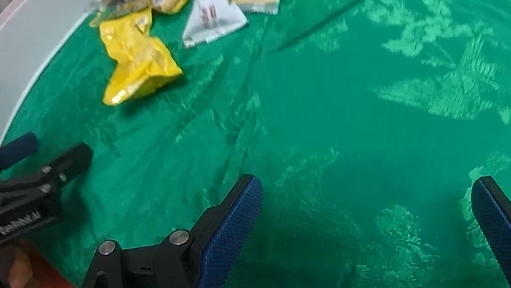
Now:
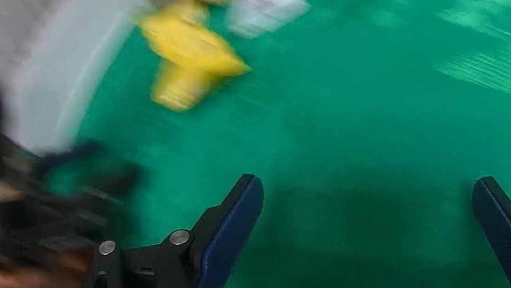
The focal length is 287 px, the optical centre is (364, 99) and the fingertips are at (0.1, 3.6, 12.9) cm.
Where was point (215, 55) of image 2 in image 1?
[165, 64]
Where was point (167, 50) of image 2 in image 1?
[120, 55]
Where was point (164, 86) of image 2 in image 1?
[115, 90]
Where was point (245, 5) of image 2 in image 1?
[196, 18]
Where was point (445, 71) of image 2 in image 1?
[386, 95]
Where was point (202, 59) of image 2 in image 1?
[152, 67]
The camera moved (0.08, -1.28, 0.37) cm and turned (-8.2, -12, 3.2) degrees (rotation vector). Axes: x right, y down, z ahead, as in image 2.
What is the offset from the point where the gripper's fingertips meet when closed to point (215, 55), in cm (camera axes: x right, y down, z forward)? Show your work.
In image 1: (165, 64)
Lens distortion: too large to triangulate
Depth ≈ 19.6 cm
Right of the camera ≈ -11.3 cm
Down from the camera ≈ -3.3 cm
Offset = (right, down, depth) - fingertips = (-11.3, -3.3, 19.6) - (0.1, 3.6, 12.9) = (-11.4, -6.9, 6.7) cm
Would closing now pinch that exact spot? no
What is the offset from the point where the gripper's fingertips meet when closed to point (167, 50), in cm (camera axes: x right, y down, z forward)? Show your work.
In image 1: (120, 55)
Lens distortion: too large to triangulate
Depth ≈ 21.0 cm
Right of the camera ≈ -17.5 cm
Down from the camera ≈ -4.3 cm
Offset = (right, down, depth) - fingertips = (-17.5, -4.3, 21.0) - (0.1, 3.6, 12.9) = (-17.6, -7.9, 8.1) cm
Would closing now pinch that exact spot? no
